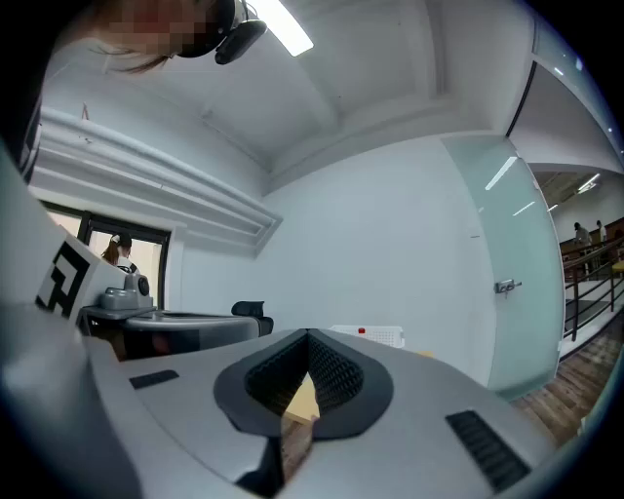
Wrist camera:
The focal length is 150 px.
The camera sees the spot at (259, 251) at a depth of 1.90 m.
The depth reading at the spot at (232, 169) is 1.65 m.
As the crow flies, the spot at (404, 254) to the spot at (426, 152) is 1.05 m.
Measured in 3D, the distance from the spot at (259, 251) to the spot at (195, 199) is 0.99 m.
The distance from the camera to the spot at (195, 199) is 1.17 m.
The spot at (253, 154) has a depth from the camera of 1.90 m.
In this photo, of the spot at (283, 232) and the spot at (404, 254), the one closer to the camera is the spot at (404, 254).
